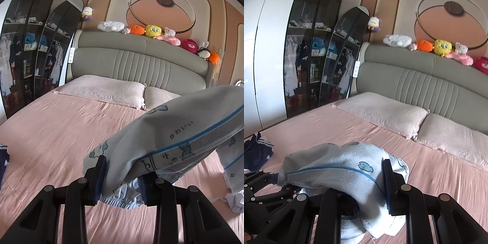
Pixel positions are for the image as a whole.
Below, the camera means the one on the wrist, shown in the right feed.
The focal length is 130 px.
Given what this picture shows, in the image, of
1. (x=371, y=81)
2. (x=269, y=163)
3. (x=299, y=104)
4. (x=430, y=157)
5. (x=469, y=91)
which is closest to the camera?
(x=269, y=163)

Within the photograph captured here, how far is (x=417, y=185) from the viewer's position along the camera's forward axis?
1.476ft

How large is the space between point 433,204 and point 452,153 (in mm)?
745

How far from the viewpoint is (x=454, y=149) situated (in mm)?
624

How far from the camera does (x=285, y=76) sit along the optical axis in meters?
1.24

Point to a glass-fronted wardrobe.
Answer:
[308, 64]

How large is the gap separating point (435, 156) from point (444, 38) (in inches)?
41.43

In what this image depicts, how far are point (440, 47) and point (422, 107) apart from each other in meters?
0.57

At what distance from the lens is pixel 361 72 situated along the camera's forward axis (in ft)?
4.06

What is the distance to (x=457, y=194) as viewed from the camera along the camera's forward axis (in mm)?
388

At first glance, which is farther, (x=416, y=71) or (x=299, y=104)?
(x=299, y=104)

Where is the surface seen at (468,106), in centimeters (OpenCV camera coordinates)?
(80.4, -13.8, 78.0)

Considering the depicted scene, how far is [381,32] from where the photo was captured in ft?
3.84

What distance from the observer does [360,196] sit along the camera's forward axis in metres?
0.07

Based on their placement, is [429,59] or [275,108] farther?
[275,108]

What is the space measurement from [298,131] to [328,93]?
1.33 meters

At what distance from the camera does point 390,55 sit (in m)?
1.07

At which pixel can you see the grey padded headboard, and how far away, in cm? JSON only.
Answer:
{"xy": [433, 83], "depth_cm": 91.7}

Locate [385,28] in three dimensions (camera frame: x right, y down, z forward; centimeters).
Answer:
(19.1, -102.3, 112.6)
